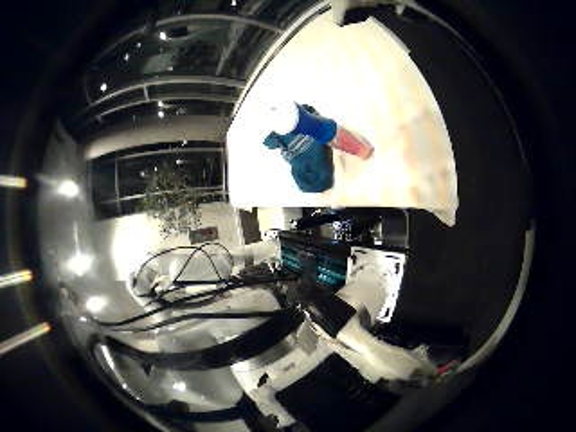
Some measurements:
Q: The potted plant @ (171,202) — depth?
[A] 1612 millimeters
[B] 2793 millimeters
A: [A]
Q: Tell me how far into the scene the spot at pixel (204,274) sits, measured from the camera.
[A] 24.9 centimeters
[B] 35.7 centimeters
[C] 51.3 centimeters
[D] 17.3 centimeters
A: [B]
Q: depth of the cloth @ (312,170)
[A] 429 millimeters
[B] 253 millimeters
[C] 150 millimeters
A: [A]
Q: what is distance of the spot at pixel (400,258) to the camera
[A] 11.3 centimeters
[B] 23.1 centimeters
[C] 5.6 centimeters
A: [B]
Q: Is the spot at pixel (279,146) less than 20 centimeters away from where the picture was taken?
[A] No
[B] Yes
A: [A]
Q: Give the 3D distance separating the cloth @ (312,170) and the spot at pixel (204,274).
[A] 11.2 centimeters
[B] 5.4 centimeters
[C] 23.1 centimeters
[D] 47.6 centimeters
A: [D]
